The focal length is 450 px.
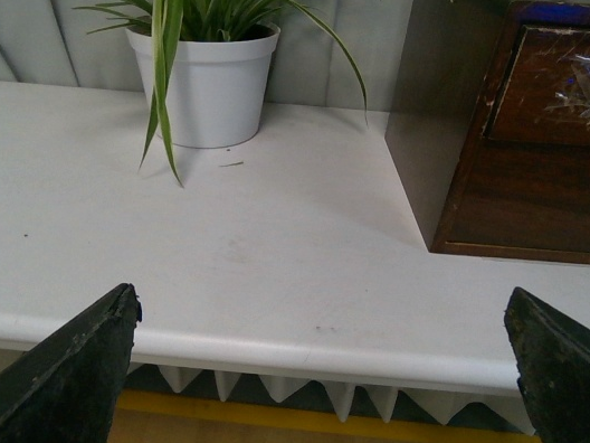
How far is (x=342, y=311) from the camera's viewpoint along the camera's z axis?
346 millimetres

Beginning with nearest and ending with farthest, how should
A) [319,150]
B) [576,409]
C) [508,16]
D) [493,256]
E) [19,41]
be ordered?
1. [576,409]
2. [508,16]
3. [493,256]
4. [319,150]
5. [19,41]

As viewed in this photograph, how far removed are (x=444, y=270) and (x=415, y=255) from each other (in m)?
0.03

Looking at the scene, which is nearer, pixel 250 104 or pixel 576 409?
pixel 576 409

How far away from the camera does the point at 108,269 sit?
368 mm

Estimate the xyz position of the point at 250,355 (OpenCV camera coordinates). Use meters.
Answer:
(-0.031, 0.094, 0.313)

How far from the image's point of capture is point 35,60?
70.1 centimetres

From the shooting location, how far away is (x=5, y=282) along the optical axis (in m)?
0.35

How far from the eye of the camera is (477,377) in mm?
312

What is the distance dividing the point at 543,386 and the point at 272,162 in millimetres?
478

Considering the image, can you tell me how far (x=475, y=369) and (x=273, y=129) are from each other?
428mm

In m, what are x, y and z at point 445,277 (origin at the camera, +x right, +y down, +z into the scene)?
(0.128, 0.048, 0.387)

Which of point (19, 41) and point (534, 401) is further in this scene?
point (19, 41)

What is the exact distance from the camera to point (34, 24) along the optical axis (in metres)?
0.66

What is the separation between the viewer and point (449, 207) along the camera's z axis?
15.14 inches

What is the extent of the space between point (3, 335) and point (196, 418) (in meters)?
0.89

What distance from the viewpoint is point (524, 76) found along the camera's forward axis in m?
0.32

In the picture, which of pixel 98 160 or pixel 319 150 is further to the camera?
pixel 319 150

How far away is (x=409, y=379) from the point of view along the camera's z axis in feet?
1.03

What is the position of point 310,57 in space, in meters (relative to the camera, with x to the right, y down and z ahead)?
(0.022, -0.243, 0.661)

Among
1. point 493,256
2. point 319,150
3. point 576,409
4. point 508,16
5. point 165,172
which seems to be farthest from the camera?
point 319,150

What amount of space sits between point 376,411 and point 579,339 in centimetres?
118.5

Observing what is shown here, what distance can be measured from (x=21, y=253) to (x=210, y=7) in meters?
0.32
